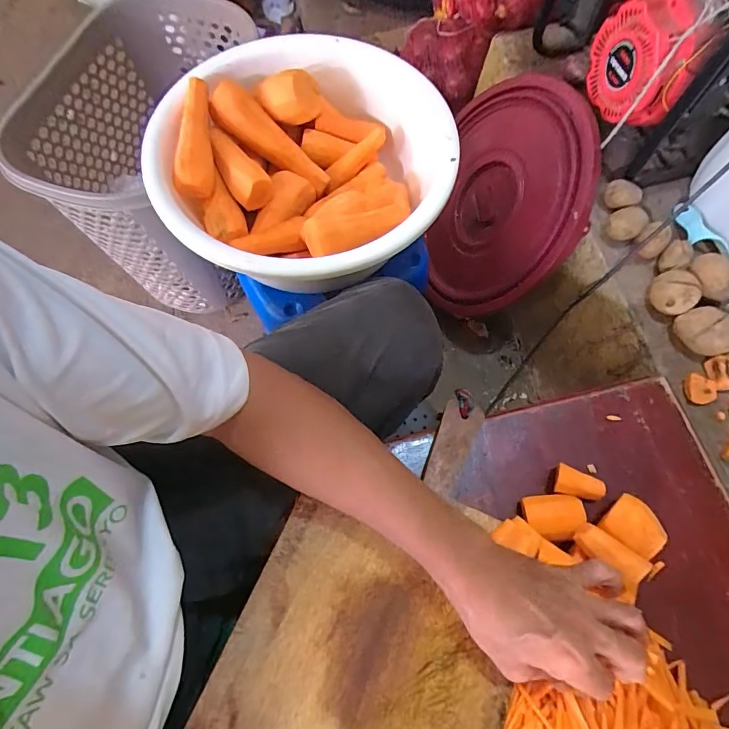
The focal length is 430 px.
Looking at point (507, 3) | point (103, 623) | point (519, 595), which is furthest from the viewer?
point (507, 3)

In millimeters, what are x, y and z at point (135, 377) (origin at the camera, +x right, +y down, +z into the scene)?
(-140, 8, 262)

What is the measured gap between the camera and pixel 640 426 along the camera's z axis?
0.468 meters

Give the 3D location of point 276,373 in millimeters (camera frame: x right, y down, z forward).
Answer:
(-73, 7, 356)

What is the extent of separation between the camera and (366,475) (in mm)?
345

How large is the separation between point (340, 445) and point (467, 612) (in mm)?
158

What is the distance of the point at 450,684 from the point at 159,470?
0.307 metres

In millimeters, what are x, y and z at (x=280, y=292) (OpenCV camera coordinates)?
(-115, -99, 588)

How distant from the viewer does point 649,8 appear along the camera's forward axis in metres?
0.609

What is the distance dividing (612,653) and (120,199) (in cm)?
72.6

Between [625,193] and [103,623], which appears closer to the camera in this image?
[103,623]

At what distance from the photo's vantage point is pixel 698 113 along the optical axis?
0.584 m

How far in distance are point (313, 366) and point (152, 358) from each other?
0.519 ft

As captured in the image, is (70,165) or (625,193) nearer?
(625,193)

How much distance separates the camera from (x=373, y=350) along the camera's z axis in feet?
1.319

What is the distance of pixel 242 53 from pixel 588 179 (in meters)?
0.557

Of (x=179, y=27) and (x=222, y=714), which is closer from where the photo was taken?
(x=222, y=714)

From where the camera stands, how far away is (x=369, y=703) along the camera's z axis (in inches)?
13.93

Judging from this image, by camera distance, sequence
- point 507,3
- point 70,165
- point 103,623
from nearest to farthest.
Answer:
point 103,623
point 70,165
point 507,3

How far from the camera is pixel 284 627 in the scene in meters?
0.370

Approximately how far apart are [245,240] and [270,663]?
1.422 ft

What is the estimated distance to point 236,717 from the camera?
347mm

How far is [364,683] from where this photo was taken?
360mm
